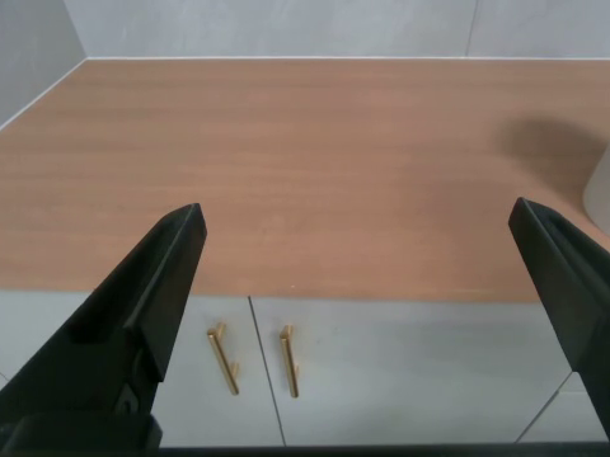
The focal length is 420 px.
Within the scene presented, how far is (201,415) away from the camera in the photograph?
0.66 metres

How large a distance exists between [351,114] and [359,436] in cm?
53.9

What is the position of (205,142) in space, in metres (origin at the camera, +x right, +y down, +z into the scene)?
(-0.140, -0.120, 0.593)

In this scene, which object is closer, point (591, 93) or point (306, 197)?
point (306, 197)

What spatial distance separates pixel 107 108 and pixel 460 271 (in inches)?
23.55

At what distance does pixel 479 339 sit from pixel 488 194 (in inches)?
6.64

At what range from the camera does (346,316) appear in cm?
41.2

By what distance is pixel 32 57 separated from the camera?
718 millimetres

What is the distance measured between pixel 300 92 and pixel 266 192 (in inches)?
11.04

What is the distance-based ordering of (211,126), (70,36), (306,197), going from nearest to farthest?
1. (306,197)
2. (211,126)
3. (70,36)

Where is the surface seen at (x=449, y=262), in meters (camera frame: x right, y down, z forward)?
(0.143, 0.034, 0.406)

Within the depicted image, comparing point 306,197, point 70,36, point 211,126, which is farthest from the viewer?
point 70,36

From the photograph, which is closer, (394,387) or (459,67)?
(394,387)

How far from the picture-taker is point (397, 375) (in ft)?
1.72

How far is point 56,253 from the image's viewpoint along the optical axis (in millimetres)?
442

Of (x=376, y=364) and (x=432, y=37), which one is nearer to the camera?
(x=376, y=364)

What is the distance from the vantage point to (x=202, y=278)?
40.6 centimetres

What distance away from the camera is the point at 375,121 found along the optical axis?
622 millimetres

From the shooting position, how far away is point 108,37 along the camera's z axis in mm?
821

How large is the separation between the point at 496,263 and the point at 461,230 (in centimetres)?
5.4

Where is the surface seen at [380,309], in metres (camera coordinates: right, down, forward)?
(0.072, 0.077, 0.394)

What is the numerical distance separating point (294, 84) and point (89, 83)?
1.200 feet

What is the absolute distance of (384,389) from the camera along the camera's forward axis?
55.7cm
